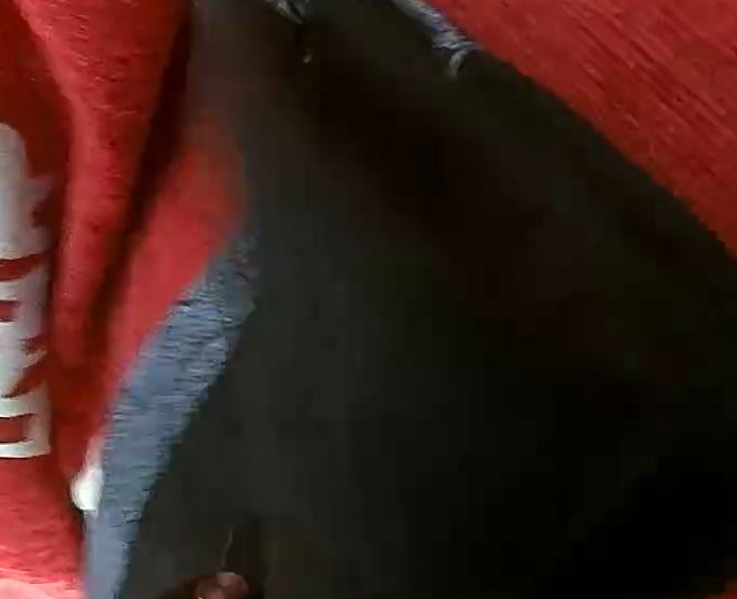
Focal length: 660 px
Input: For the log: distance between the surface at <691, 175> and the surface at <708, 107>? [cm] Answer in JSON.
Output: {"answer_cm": 0.9}
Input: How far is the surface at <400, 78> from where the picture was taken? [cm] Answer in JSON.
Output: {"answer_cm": 9.8}
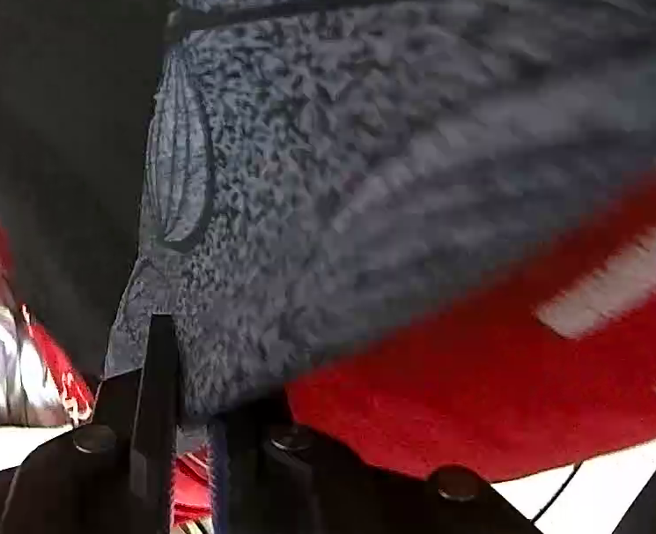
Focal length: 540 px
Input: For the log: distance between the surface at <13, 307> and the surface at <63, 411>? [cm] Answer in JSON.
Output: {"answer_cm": 17.1}
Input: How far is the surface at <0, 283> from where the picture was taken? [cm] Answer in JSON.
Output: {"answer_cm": 67.2}
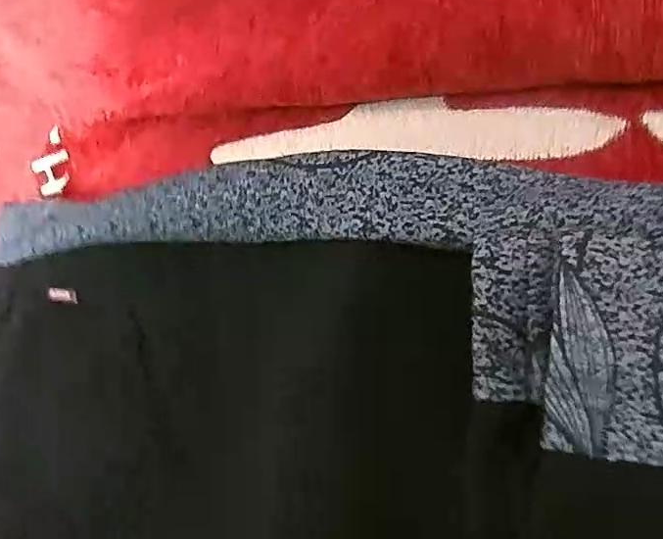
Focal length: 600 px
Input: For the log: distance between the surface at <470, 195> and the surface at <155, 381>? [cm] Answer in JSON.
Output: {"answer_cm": 14.4}
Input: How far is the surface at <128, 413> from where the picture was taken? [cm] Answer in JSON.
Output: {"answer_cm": 24.3}
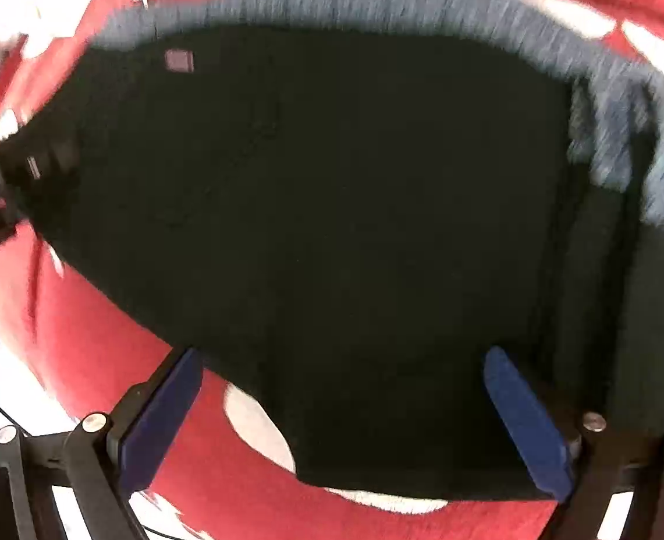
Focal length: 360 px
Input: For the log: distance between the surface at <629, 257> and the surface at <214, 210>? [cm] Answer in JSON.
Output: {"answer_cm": 17.2}
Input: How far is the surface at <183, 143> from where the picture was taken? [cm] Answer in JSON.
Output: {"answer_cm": 16.2}
